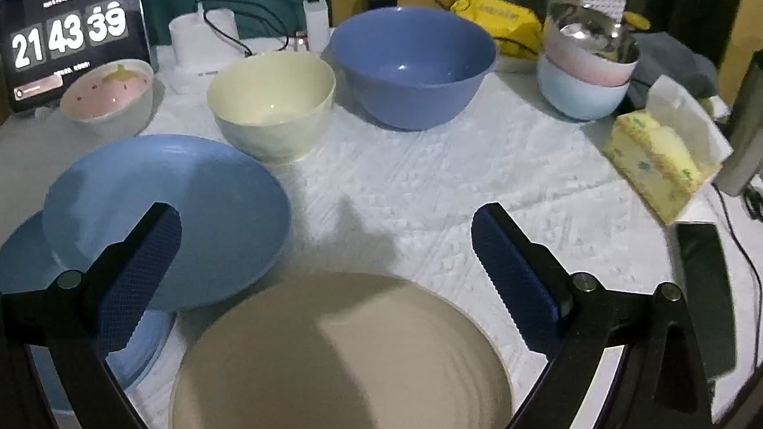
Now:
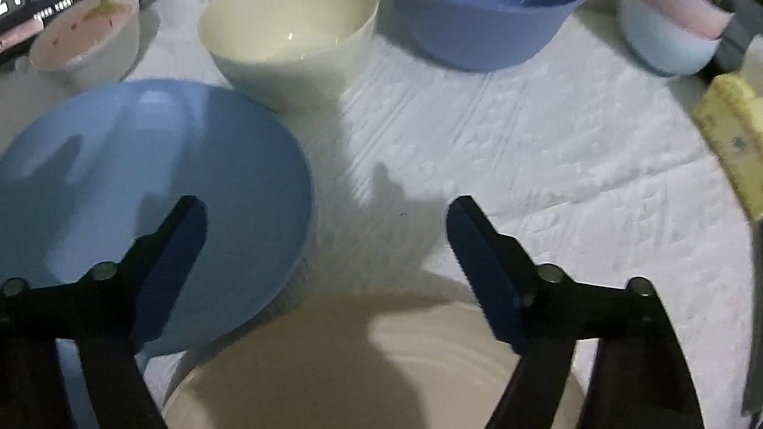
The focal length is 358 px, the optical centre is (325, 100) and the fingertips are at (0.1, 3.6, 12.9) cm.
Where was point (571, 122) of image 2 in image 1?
[488, 163]
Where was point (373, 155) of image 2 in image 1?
[332, 191]
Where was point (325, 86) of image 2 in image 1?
[298, 143]
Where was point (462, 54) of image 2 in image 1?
[400, 118]
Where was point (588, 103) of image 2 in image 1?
[504, 148]
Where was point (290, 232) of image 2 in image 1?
[274, 237]
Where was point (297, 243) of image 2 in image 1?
[275, 247]
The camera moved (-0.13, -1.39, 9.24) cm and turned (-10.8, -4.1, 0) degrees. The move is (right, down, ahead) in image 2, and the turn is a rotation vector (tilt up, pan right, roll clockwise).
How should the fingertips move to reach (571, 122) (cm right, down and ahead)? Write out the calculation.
Match in image 1: (488, 163)
Lens distortion: too large to triangulate
Depth by eye ~ 21.0 cm
Right of the camera ~ 17.5 cm
Down from the camera ~ 1.6 cm
From the fingertips = (right, down, depth) - fingertips = (17.5, 1.6, 21.0) - (0.1, 3.6, 12.9) = (17.4, -2.0, 8.1) cm
If I closed now, would that point be between the fingertips? no
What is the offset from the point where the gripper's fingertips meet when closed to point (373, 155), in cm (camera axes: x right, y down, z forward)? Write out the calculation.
Match in image 1: (332, 191)
Lens distortion: small
With the camera's turn undone = (332, 191) rotated by (10.8, 4.1, 0) degrees = (357, 122)
Parallax in y = 122 - 155 = -33 px
Pixels from centre = 122 - 100 = 22 px
Depth = (focal length * move down - pixels from centre * move ahead) / parallax = (358 * (-1.39) - 22 * 9.24) / (-33) = (-497.62 - 203.28) / (-33) = -700.9 / (-33) = 21.2 cm
Right of the camera = (x - centre x) * depth / focal length = (373 - 325) * 21.2 / 358 = 2.8 cm
Down from the camera = (y - centre y) * depth / focal length = (155 - 100) * 21.2 / 358 = 3.3 cm
From the fingertips = (right, down, depth) - fingertips = (2.8, 3.3, 21.2) - (0.1, 3.6, 12.9) = (2.7, -0.3, 8.3) cm
If I closed now, would that point be between the fingertips? no
